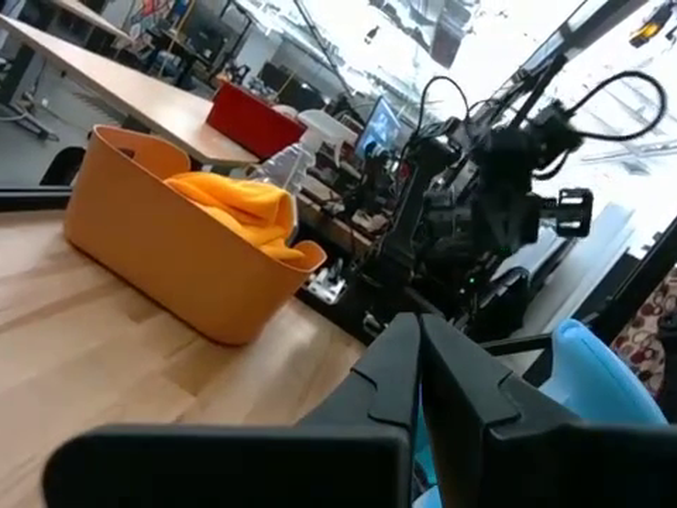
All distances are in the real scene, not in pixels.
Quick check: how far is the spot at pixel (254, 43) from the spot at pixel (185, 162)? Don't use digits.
four thousand nine hundred seven millimetres
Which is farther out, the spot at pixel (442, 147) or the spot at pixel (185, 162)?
the spot at pixel (442, 147)
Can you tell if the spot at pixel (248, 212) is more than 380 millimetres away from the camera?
yes
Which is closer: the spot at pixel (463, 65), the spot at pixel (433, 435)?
the spot at pixel (433, 435)
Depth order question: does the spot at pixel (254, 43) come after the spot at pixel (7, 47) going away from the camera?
yes
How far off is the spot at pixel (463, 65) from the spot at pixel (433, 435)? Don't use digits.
five thousand one hundred sixty-eight millimetres
